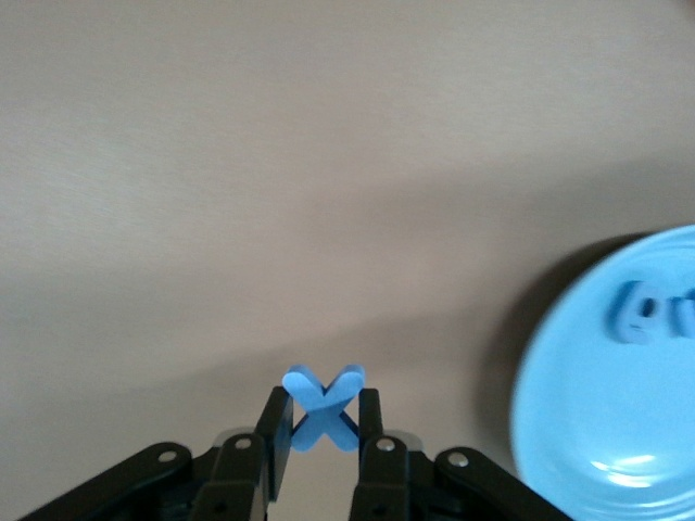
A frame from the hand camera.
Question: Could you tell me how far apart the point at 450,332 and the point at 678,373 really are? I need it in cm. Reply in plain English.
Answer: distance from the point at 450,332 to the point at 678,373 is roughly 14.0 centimetres

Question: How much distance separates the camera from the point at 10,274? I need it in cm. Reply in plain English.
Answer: Looking through the camera, the point at 10,274 is about 20.8 centimetres away.

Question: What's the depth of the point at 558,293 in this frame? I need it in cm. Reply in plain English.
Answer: In this image, the depth of the point at 558,293 is roughly 23.5 centimetres.

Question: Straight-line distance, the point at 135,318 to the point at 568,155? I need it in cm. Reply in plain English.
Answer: The actual distance between the point at 135,318 and the point at 568,155 is close to 24.3 centimetres.

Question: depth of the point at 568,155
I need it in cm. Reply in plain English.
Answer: The distance from the camera to the point at 568,155 is 22.2 centimetres.

